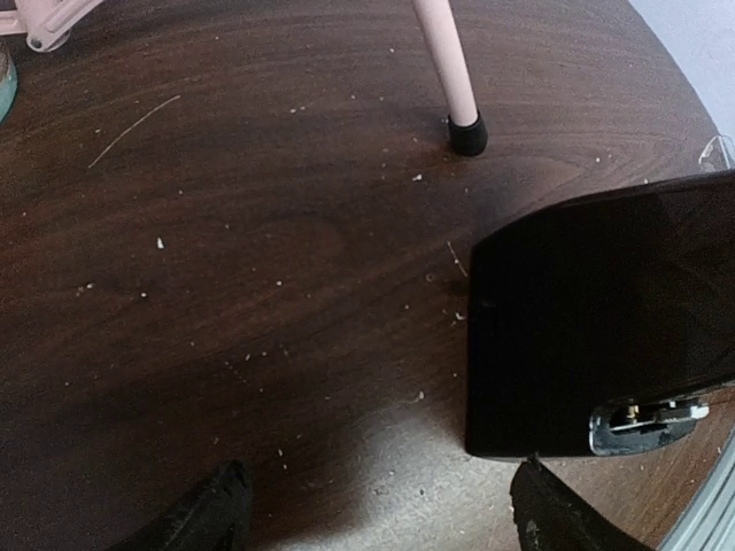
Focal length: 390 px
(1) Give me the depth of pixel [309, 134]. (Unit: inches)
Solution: 6.7 inches.
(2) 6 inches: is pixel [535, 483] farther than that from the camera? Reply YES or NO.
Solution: NO.
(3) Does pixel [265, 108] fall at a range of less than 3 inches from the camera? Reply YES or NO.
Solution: NO.
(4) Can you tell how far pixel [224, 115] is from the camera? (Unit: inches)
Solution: 6.3 inches.
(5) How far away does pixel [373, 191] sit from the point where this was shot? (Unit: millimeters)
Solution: 174 millimeters.
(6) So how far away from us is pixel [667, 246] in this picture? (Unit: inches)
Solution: 3.7 inches.
